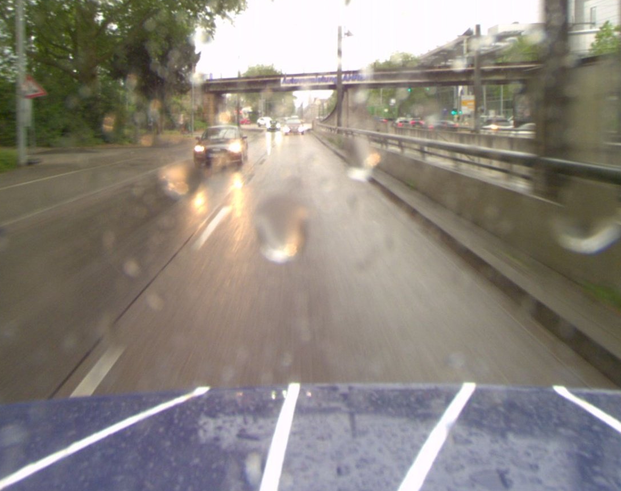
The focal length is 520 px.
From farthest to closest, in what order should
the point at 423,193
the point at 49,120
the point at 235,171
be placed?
the point at 49,120
the point at 235,171
the point at 423,193

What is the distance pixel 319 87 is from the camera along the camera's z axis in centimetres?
6374

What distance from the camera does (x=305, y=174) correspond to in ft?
50.9

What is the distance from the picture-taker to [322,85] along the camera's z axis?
5876 centimetres

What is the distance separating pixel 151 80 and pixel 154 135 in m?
4.57

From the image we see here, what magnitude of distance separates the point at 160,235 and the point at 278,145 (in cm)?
2497

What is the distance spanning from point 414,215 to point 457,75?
147 ft

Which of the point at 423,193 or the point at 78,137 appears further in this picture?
the point at 78,137

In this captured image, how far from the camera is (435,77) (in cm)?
4949

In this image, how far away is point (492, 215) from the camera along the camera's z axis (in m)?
6.14

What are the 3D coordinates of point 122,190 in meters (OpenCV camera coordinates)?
(-4.58, -1.33, 12.40)

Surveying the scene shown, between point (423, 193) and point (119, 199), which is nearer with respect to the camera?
point (423, 193)

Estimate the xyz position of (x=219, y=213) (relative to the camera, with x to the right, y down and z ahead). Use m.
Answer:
(-1.67, -0.60, 9.43)

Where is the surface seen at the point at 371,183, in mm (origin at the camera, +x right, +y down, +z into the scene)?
(1398, -1468, 12127)

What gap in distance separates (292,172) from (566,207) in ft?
39.4

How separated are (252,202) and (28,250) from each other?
4.47 metres

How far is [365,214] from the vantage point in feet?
29.9

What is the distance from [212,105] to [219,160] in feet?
170

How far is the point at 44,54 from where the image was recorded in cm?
3390

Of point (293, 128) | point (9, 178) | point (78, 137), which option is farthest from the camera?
point (293, 128)

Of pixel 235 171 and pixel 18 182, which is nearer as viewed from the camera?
pixel 18 182

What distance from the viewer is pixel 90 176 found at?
14.4 meters

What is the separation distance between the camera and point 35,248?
284 inches
